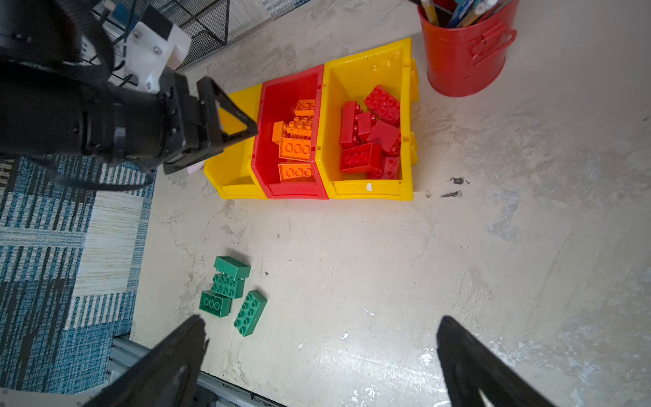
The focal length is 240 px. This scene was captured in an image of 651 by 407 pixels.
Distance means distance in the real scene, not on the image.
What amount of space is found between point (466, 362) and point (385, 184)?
242mm

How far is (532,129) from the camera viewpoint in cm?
28.1

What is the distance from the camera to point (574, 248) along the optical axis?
0.249 m

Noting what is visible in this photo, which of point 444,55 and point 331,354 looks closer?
point 444,55

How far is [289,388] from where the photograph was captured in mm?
369

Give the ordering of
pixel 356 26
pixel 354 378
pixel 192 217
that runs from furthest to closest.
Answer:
pixel 192 217, pixel 356 26, pixel 354 378

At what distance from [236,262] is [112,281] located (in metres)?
0.455

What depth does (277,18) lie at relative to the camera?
54.3cm

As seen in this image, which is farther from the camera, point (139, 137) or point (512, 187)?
point (512, 187)

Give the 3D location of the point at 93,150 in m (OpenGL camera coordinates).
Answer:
(-0.182, 0.038, -0.180)

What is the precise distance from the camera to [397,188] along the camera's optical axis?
0.993 feet

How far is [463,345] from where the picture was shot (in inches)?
3.14

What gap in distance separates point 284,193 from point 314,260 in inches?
4.47

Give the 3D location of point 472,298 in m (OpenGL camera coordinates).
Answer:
(0.171, -0.103, -0.282)

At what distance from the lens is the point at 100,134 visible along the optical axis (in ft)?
0.580

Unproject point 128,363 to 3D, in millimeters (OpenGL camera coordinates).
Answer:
(-478, -363, -571)

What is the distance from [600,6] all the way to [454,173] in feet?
0.748

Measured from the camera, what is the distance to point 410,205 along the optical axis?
331mm

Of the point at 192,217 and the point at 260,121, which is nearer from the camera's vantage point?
the point at 260,121

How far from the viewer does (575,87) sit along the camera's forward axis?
0.883 ft

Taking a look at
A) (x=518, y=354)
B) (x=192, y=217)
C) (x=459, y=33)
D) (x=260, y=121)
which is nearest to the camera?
(x=459, y=33)

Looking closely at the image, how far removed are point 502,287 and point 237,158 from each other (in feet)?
1.570

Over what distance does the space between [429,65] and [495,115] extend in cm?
10.2
